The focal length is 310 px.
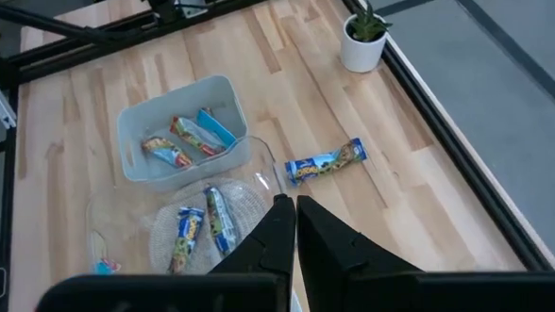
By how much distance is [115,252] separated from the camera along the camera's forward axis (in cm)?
47.3

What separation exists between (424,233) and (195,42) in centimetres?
56.5

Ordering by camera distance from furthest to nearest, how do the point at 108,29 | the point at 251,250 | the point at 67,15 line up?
the point at 67,15, the point at 108,29, the point at 251,250

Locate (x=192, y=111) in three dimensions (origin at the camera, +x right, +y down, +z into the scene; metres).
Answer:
(-0.154, -0.080, 0.552)

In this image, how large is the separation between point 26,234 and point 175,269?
0.956ft

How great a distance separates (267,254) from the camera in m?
0.065

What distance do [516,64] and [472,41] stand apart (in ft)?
0.793

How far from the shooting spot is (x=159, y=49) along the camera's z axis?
65.8cm

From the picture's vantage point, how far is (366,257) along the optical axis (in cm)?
6.5

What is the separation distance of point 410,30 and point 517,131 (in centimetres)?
75.1

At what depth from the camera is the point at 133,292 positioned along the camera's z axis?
33 mm

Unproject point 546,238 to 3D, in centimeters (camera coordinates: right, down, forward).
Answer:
(103.1, 31.5, 118.7)

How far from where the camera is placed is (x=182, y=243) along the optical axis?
1.428ft

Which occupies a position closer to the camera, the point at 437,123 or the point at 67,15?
the point at 437,123

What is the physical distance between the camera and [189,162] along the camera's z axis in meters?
0.501

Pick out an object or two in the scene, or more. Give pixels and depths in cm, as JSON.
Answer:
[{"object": "green plant", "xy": [362, 39], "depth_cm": 52.9}]

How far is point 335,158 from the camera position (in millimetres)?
490

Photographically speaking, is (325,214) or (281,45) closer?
(325,214)
